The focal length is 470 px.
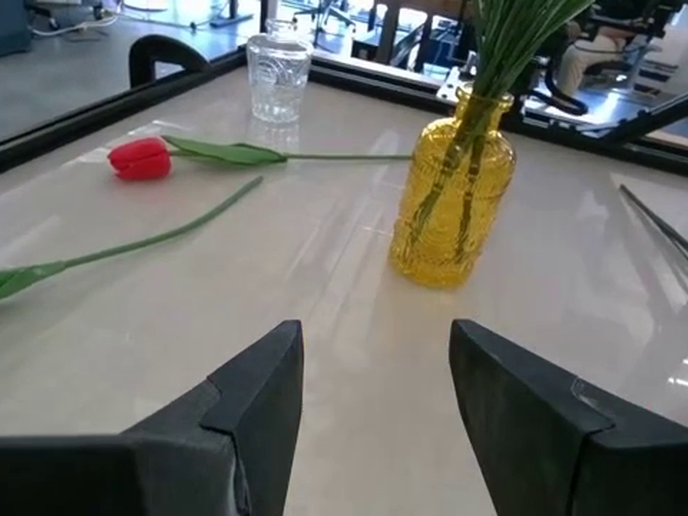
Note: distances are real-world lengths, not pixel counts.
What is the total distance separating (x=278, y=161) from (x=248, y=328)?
0.694ft

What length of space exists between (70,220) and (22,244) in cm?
3.7

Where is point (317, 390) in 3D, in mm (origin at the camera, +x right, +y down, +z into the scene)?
(-14, 70, 245)

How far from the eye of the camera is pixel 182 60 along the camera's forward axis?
0.574 meters

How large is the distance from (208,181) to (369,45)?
8.304 ft

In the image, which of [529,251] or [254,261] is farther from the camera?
[529,251]

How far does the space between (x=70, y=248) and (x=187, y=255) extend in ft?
0.246

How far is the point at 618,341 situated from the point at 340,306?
0.190 meters

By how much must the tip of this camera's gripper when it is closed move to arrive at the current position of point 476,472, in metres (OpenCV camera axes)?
(0.056, 0.083, 0.112)

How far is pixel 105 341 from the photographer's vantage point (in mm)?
247

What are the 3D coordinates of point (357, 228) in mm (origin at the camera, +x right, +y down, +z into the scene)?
(11, -24, 376)

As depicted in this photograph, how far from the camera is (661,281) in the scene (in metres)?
0.384

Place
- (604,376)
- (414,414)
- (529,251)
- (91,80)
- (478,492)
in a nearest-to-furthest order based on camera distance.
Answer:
(478,492)
(414,414)
(604,376)
(529,251)
(91,80)

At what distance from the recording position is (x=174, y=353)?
0.249 m

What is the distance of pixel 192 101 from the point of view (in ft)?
1.769

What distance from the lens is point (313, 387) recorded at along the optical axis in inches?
9.67

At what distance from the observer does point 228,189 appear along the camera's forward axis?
391 millimetres

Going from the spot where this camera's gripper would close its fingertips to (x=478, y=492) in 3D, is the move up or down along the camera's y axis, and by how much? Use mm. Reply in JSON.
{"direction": "down", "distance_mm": 88}

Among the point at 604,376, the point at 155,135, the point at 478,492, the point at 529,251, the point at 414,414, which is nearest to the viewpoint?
the point at 478,492

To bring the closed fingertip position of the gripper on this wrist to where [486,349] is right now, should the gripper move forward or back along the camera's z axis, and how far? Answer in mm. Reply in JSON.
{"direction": "back", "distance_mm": 22}

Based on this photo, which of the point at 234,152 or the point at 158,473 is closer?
the point at 158,473

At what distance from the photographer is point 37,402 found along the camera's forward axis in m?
0.213

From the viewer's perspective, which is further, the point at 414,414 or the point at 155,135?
the point at 155,135

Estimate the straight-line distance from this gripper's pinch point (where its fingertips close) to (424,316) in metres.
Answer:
0.201

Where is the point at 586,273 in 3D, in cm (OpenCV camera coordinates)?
(19.6, 1.2, 37.7)

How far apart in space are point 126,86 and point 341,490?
3.257 m

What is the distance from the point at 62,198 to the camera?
344 mm
